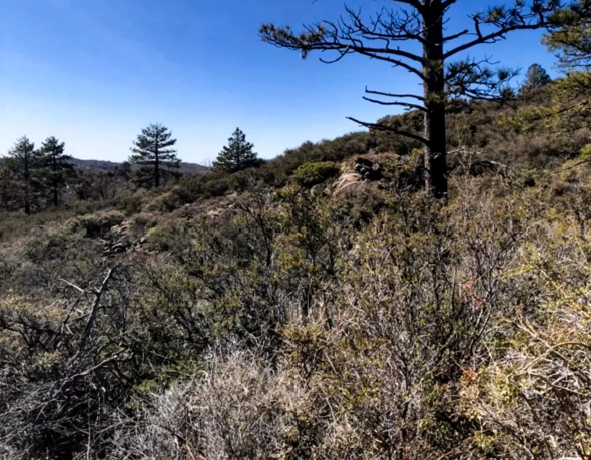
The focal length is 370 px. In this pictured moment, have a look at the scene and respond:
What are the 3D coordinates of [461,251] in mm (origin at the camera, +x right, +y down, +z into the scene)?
(1519, 195, 3365)

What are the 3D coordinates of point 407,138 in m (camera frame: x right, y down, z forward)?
(5.97, -4.90, 19.64)

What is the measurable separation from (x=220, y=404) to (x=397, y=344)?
1.25 metres

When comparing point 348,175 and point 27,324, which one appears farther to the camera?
point 348,175

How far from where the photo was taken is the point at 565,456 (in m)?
1.39

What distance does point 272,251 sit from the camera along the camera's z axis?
553 cm

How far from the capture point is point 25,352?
4559 millimetres

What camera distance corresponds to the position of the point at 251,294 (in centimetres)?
501

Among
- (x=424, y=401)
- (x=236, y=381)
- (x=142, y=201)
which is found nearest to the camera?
(x=424, y=401)

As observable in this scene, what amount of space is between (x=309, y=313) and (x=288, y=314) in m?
0.30

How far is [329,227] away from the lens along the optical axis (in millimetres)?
4758

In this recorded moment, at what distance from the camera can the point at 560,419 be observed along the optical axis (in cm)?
146

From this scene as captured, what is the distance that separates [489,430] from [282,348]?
2076 mm

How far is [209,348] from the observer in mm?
4219

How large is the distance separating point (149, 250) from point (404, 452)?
15062mm

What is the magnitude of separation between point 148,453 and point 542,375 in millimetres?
2713

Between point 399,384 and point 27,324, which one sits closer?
point 399,384

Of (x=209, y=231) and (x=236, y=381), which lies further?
(x=209, y=231)

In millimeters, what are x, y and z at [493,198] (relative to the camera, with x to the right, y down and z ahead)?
(2108, -338, 3910)

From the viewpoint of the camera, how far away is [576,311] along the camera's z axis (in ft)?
4.75

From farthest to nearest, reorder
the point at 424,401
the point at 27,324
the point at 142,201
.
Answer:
the point at 142,201
the point at 27,324
the point at 424,401

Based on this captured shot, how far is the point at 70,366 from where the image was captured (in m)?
3.82

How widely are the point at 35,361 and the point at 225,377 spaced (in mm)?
2721
